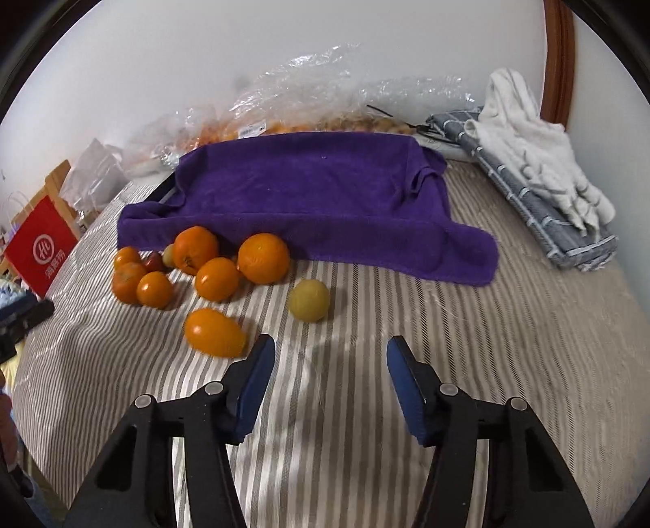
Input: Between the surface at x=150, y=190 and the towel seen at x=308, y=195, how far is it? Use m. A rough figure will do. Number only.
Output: 0.31
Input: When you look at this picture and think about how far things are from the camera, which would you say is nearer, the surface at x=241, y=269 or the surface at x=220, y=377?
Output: surface at x=220, y=377
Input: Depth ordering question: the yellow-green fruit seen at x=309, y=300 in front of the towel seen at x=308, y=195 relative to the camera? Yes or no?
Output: yes
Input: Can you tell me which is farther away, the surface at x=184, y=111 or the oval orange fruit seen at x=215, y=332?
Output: surface at x=184, y=111
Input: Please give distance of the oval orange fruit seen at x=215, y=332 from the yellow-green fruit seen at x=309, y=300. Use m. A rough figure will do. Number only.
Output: 0.06
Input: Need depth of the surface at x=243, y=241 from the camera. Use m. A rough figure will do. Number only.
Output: 0.19
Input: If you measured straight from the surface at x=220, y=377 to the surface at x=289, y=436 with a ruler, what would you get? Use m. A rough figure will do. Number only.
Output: 0.06
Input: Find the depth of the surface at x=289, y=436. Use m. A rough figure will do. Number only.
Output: 0.12
